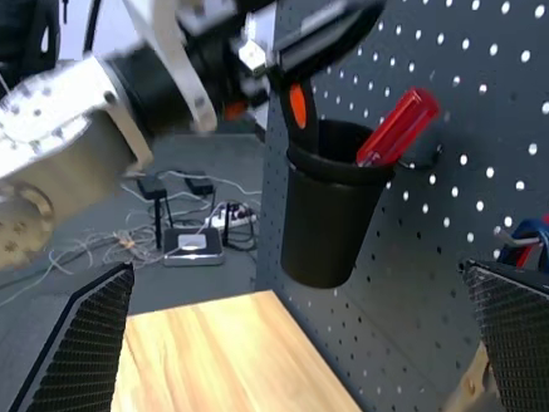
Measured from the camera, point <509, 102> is 11 in away.
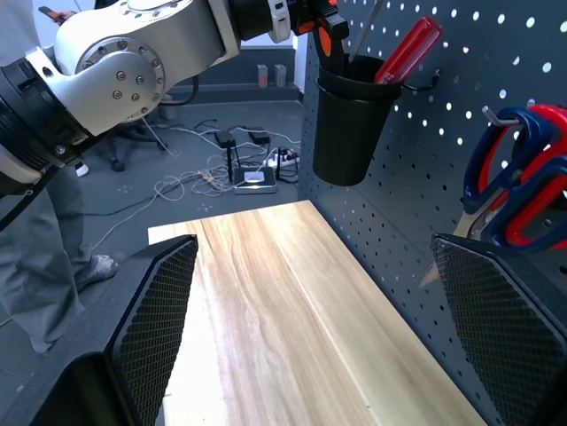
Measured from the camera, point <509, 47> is 10 in away.
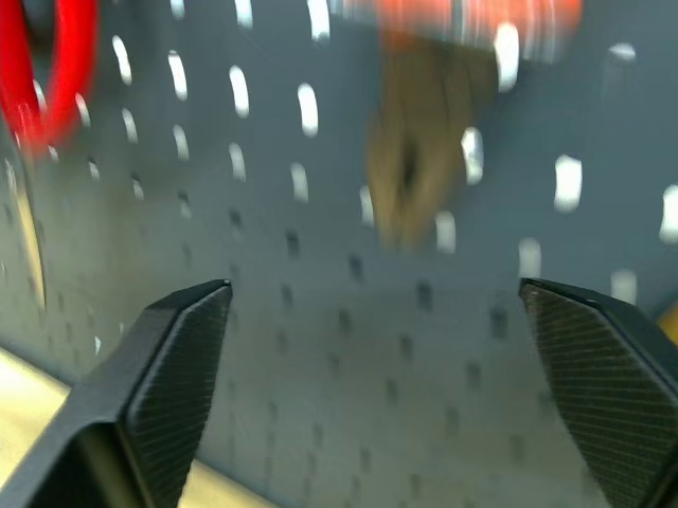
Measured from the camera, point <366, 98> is 4 in away.
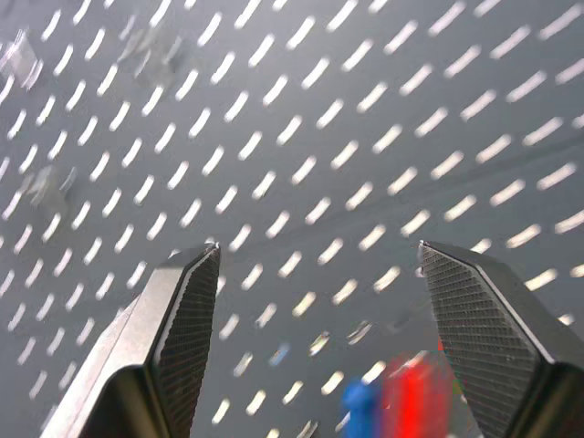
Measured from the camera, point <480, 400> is 3 in away.
